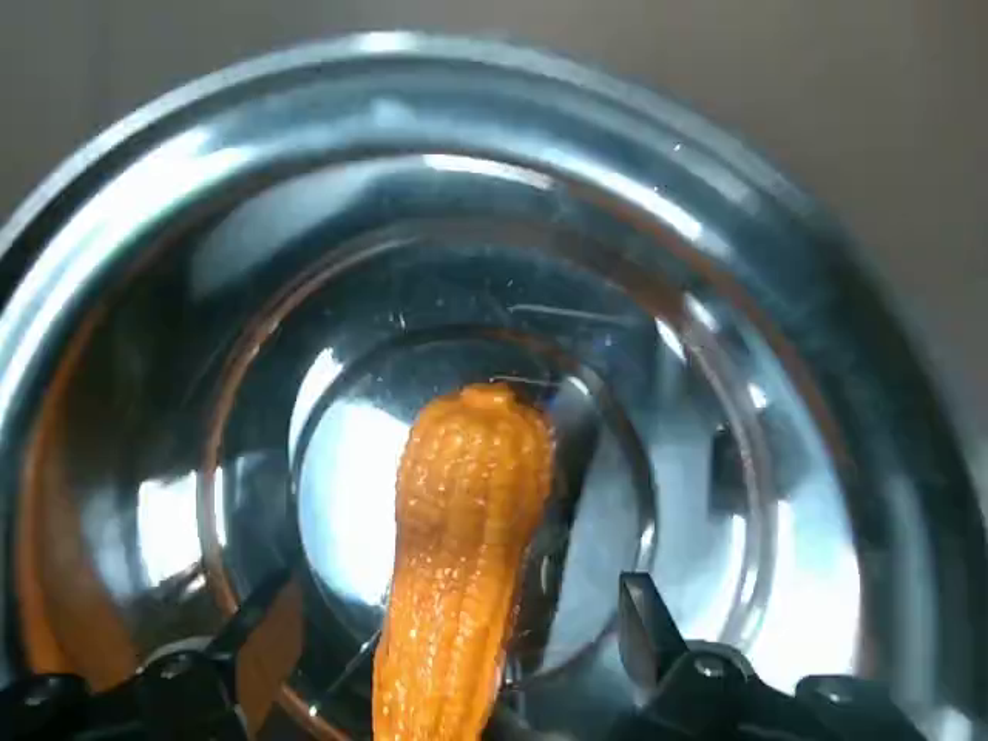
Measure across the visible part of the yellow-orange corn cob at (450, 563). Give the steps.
Physical size ≈ 3.7 cm
Edges: (395, 557), (518, 572)
Size in pixels = √((518 − 395)² + (572 − 557)²) = 124 px
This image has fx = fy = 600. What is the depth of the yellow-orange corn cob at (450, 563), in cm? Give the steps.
Depth = focal length × physical size ÷ size in pixels = 600 × 3.7 ÷ 124 = 17.9 cm
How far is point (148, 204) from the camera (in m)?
0.169
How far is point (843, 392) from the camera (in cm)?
18.4
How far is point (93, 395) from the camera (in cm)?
19.4
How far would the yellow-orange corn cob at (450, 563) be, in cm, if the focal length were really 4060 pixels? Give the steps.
Depth = focal length × physical size ÷ size in pixels = 4060 × 3.7 ÷ 124 = 121.1 cm
